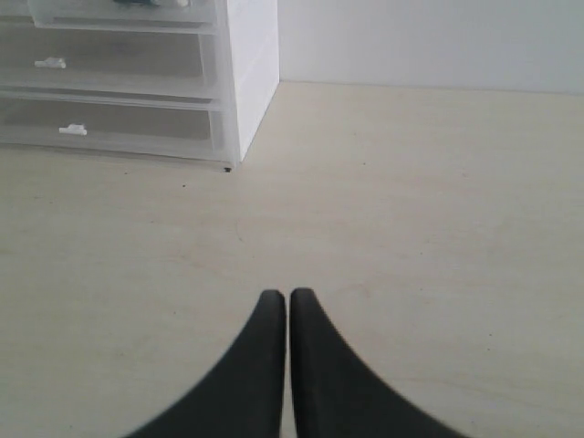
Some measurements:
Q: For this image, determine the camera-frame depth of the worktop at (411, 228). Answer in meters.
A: 0.404 meters
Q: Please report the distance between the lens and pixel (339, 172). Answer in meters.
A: 0.479 meters
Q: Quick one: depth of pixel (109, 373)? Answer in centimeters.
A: 29.4 centimeters
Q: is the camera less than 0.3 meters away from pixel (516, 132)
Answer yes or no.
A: no
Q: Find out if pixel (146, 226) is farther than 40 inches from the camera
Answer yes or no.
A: no
